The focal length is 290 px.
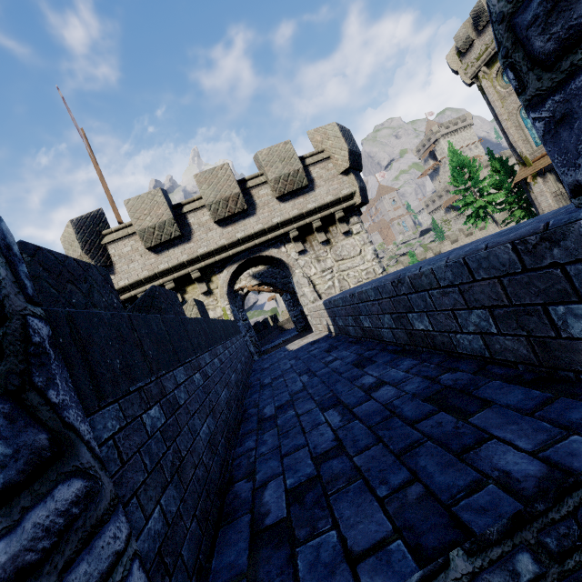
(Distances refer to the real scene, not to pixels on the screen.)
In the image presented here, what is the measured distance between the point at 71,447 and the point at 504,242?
267 cm

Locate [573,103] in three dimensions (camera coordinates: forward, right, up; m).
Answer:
(1.50, 1.45, 0.96)

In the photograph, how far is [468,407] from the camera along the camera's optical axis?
7.10ft

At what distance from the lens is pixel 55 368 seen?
1.25 m

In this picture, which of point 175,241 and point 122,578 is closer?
point 122,578

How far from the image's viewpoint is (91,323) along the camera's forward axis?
1709 millimetres

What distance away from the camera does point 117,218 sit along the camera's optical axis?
11.4m

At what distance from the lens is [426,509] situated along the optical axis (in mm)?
1478

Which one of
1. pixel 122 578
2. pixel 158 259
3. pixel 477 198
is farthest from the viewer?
pixel 477 198

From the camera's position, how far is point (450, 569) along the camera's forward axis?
46.9 inches

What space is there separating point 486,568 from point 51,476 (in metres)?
1.73

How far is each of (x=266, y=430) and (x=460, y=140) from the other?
9386 centimetres

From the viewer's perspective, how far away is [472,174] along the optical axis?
32625mm

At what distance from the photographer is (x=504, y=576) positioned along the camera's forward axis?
1207 millimetres

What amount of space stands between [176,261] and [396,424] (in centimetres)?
987

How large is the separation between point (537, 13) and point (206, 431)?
12.1ft

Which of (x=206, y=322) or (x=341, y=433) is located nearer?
(x=341, y=433)

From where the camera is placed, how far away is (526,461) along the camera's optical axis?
1.49m

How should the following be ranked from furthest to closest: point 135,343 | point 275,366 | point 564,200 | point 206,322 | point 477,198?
1. point 477,198
2. point 564,200
3. point 275,366
4. point 206,322
5. point 135,343

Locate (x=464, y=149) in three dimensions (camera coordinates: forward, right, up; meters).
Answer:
(75.31, 44.83, 36.60)

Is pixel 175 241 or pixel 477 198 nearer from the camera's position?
pixel 175 241

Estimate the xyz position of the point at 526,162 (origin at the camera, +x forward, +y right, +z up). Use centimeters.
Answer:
(2686, 2178, 1188)

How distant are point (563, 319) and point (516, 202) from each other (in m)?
41.7
